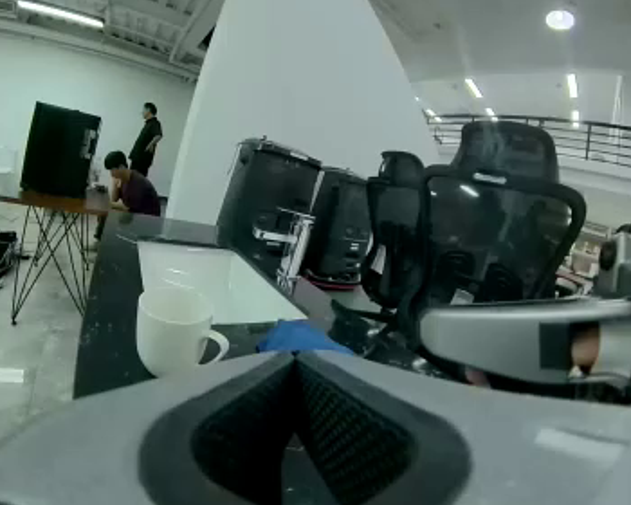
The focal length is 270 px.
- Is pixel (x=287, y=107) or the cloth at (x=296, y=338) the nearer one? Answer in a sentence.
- Of pixel (x=287, y=107) and the cloth at (x=296, y=338), the shallower in depth is the cloth at (x=296, y=338).
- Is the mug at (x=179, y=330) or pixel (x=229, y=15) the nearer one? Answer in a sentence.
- Of the mug at (x=179, y=330) and pixel (x=229, y=15), the shallower in depth is the mug at (x=179, y=330).
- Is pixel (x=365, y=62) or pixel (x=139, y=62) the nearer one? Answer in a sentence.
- Of pixel (x=365, y=62) and pixel (x=139, y=62), the shallower in depth is pixel (x=365, y=62).
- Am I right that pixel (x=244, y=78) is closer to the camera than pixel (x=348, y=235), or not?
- yes
